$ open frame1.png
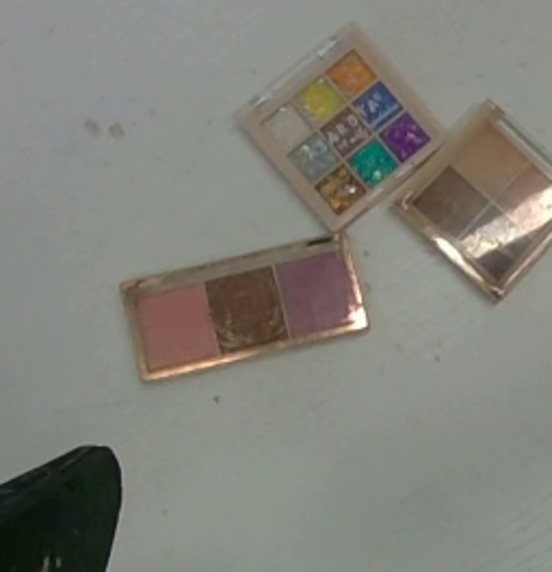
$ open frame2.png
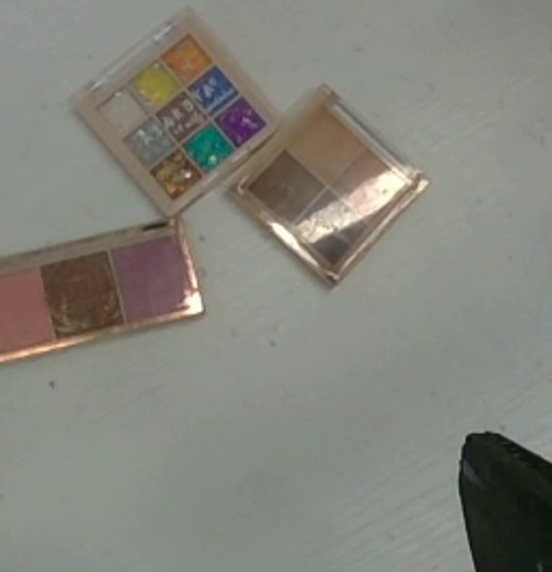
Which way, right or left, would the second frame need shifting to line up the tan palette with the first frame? right
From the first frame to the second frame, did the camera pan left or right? right
